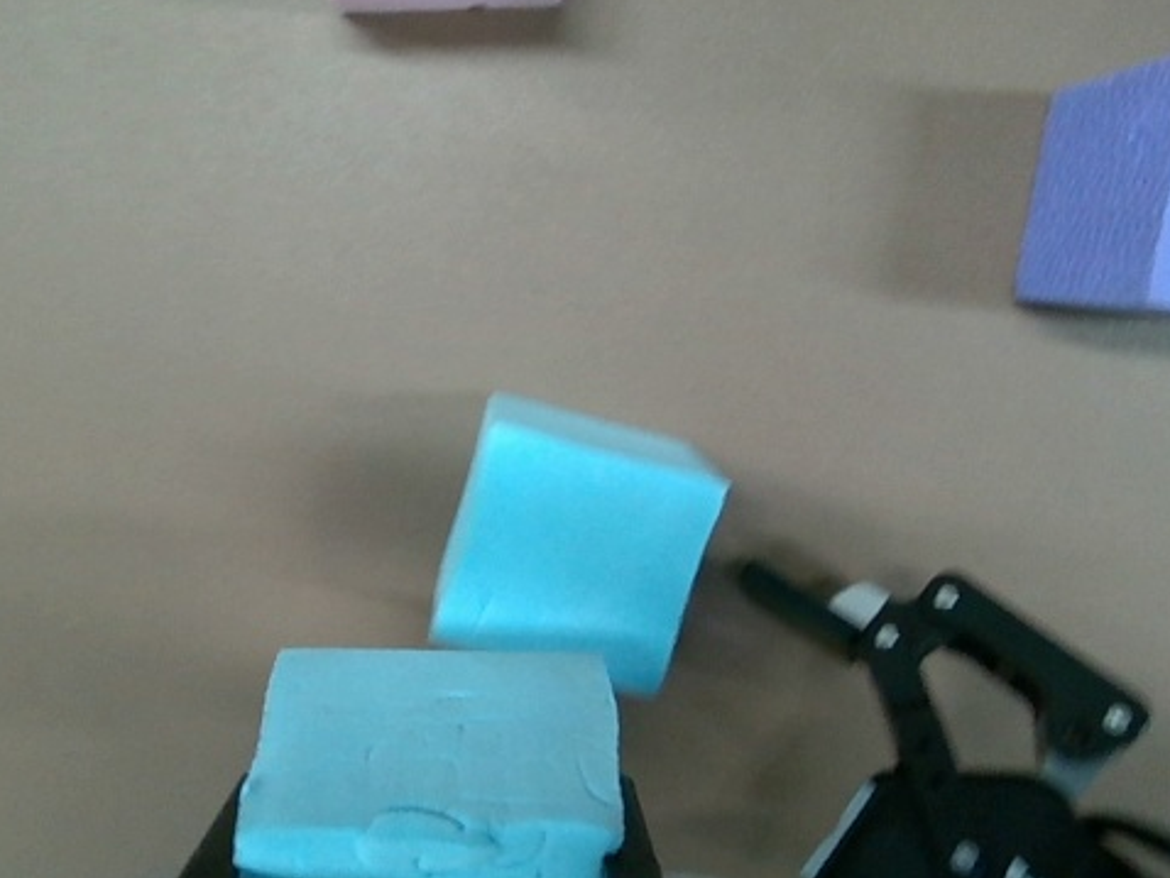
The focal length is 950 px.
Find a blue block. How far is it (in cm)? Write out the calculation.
Pixel: (429, 818)
Opposite edges: (236, 846), (613, 850)
Size in the image = √((613 − 236)² + (850 − 846)²) = 377 px
Physical size ≈ 5.1 cm
Distance from the camera = focal length × physical size ÷ size in the image = 950 × 5.1 ÷ 377 = 12.9 cm
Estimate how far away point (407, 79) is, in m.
0.269
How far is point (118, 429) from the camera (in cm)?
29.0
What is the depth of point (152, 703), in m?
0.308
